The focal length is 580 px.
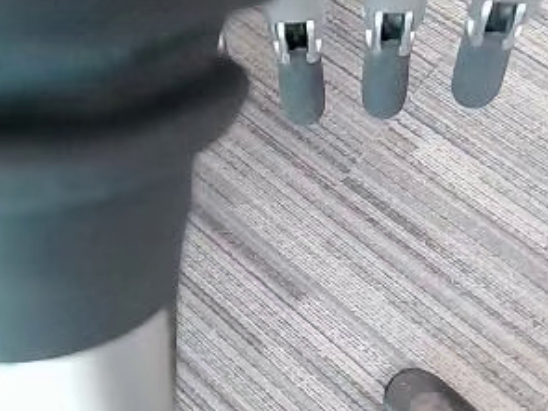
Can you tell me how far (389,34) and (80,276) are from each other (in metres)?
0.132

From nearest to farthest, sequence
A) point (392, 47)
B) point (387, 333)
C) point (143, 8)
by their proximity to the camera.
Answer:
point (143, 8) < point (392, 47) < point (387, 333)

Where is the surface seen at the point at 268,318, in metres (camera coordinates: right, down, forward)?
(-0.005, 0.112, 0.567)

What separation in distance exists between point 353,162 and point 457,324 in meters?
0.190

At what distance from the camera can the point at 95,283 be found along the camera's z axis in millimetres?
62

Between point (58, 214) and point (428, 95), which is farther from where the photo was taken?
point (428, 95)

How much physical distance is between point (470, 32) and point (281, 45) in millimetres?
50

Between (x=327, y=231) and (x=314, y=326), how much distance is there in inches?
3.78

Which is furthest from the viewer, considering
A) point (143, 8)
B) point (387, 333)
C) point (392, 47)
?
point (387, 333)

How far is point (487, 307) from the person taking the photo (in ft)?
1.778

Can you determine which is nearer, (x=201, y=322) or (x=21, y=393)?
(x=21, y=393)

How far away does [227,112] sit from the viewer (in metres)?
0.066

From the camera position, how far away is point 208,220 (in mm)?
607

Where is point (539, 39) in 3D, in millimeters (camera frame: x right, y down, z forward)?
(268, -164, 622)

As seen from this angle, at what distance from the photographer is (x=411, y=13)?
16.4 centimetres

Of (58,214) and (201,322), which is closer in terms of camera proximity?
(58,214)

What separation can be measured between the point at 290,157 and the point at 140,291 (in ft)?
1.824

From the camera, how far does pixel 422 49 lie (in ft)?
2.090

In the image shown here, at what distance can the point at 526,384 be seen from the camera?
1.693 feet

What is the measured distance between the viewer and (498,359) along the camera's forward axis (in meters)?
0.526

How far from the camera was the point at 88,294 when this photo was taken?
62mm

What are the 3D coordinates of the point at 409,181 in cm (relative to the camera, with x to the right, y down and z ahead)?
(13.5, -2.3, 59.3)
